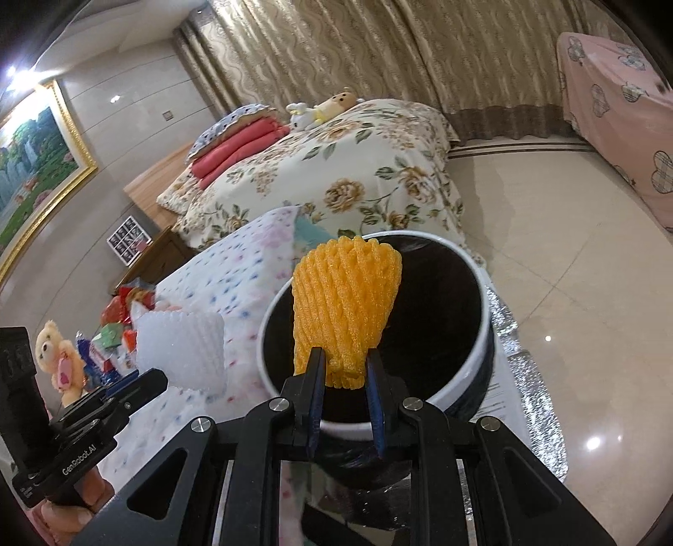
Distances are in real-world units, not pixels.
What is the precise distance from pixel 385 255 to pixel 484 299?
0.282 feet

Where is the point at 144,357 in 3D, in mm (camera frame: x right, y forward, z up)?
(-146, 146, -51)

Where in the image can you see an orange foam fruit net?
(345,311)

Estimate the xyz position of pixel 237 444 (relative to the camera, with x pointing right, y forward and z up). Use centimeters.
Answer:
(-3.2, 6.3, -4.7)

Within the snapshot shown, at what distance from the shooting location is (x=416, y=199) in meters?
0.724

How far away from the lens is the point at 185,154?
154.4 cm

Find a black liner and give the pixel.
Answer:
(438, 329)

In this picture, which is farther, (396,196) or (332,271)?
(396,196)

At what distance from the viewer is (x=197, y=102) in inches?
64.57

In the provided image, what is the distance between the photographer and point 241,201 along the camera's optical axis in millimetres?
1044

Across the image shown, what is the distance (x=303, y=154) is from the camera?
0.836 meters

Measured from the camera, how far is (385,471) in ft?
0.465

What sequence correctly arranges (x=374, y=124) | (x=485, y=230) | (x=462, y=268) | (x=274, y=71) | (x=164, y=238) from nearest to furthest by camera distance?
(x=462, y=268) < (x=374, y=124) < (x=485, y=230) < (x=164, y=238) < (x=274, y=71)

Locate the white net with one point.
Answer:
(181,349)

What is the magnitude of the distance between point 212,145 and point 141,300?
1.281 meters

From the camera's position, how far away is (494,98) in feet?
3.740

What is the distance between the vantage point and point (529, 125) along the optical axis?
1.150 meters

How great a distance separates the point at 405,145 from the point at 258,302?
68.9cm

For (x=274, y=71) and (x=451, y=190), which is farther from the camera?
(x=274, y=71)

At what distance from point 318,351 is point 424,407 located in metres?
0.055
